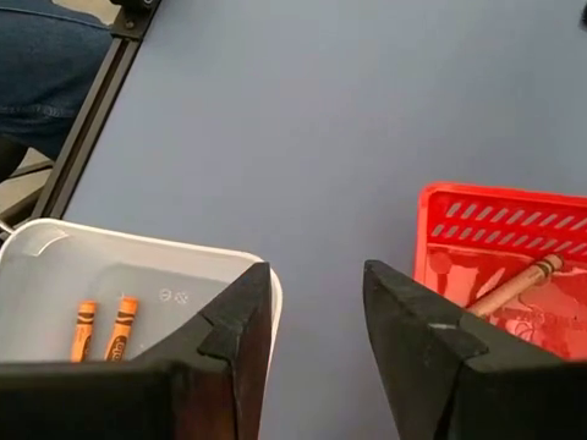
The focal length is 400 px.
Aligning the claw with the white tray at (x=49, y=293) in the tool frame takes 12.6 cm to the left and 5.0 cm down.
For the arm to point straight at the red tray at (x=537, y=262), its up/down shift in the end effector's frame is 4.0 cm down.
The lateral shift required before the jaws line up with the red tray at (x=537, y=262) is 12.6 cm to the right.
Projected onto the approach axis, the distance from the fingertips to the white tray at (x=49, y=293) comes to 7.7 cm.
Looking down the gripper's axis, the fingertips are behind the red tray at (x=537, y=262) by 9.2 cm.
